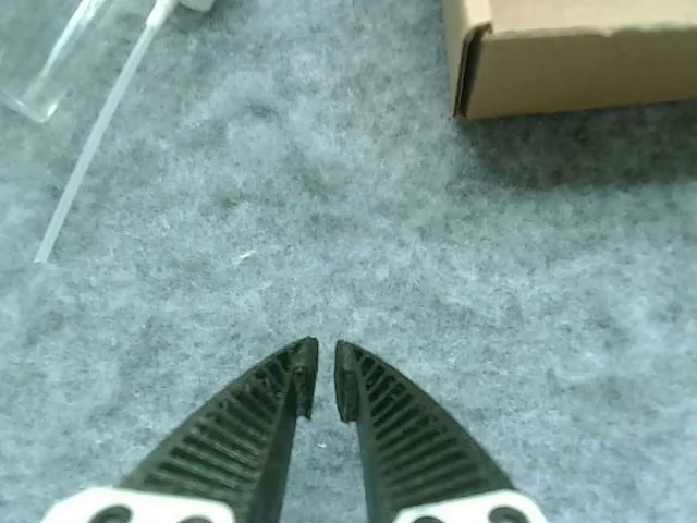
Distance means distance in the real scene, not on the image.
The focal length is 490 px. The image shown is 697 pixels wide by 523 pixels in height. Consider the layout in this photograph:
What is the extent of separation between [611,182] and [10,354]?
7.33 inches

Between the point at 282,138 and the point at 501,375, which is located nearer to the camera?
the point at 501,375

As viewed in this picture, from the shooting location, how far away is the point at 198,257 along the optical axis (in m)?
0.15

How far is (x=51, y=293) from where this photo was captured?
0.15 meters

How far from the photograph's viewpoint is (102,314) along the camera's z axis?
15.0 centimetres

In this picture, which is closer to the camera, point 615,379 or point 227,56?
point 615,379

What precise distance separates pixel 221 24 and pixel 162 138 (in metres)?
0.04

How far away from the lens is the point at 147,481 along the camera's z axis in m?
0.08

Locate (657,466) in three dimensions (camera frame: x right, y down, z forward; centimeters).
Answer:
(7.5, 5.2, 12.5)

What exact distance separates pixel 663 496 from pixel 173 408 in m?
0.13

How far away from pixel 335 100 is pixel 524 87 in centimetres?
5.7

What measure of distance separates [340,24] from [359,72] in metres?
0.02

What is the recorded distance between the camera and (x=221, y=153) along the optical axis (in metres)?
0.16

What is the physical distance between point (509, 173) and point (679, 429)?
8.1 centimetres

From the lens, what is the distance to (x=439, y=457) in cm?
8.7

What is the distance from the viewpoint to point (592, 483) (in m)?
0.13

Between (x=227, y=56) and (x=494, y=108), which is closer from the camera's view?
(x=494, y=108)

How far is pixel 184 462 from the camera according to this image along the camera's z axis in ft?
0.27

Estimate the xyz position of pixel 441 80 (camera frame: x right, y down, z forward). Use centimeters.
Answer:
(2.5, -5.6, 15.2)

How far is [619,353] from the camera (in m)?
0.13

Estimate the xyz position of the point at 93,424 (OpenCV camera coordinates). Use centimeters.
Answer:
(-7.8, 4.7, 14.3)
